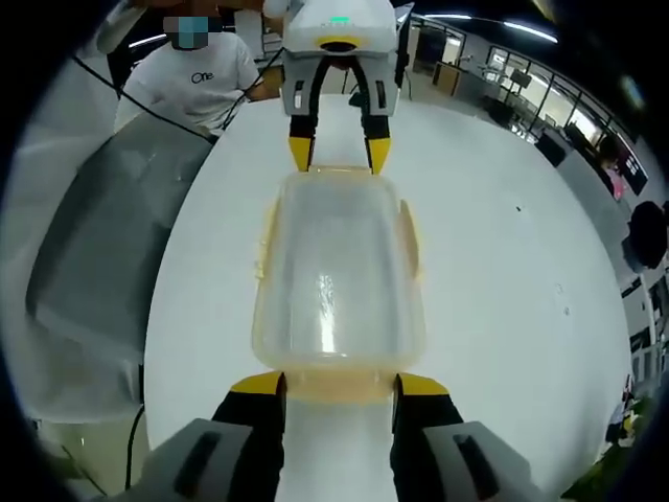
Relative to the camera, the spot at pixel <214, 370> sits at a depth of 174 mm.
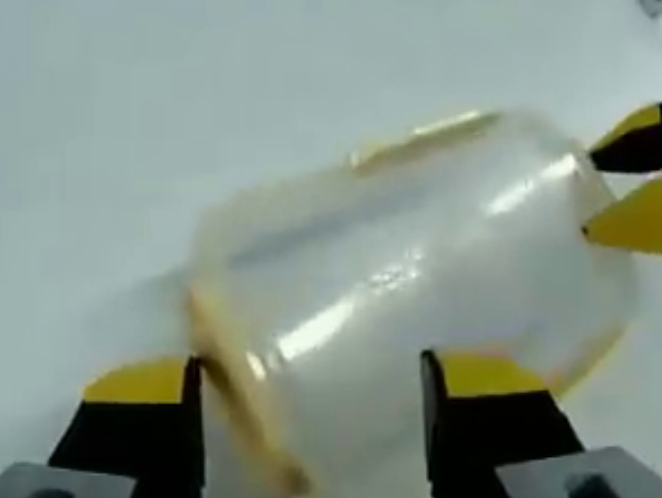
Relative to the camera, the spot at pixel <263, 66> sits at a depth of 246 mm.
